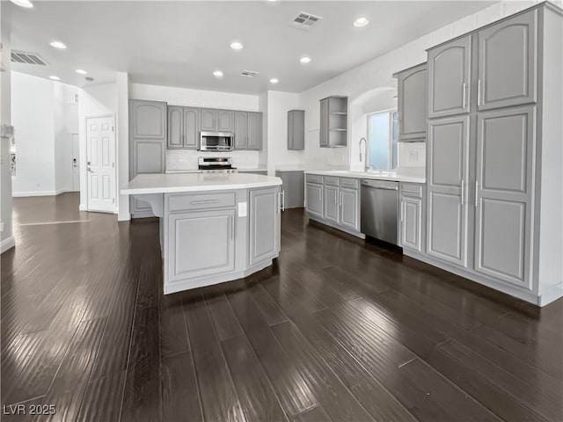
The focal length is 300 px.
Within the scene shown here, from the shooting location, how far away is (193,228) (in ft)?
8.41

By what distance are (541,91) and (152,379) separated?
321 cm

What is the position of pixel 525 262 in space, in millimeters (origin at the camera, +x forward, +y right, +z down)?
(2389, 1919, 404)

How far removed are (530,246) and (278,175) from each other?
17.2ft

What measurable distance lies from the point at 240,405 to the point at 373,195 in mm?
3276

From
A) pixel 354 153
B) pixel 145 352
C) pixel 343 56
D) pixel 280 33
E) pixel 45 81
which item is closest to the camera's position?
pixel 145 352

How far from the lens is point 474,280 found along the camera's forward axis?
9.41ft

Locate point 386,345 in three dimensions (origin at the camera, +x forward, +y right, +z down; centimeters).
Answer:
(186, 64, 83)

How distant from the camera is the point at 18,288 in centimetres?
264

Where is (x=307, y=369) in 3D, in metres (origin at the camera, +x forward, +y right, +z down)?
(1.65, 0.14, 0.86)

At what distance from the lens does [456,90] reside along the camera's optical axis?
287 centimetres

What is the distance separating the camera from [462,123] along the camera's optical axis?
9.25 feet

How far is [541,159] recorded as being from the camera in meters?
2.28

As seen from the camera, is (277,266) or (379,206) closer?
(277,266)

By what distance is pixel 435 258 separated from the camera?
3195 millimetres

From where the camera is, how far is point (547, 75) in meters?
2.29

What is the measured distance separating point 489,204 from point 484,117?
0.76m

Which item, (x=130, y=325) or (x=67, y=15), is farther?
(x=67, y=15)

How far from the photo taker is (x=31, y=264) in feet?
10.7

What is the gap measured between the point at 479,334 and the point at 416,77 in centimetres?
290

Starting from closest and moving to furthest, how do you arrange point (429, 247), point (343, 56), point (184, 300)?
point (184, 300)
point (429, 247)
point (343, 56)

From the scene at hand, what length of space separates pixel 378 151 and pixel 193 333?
4.62m

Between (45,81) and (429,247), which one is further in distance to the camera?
(45,81)
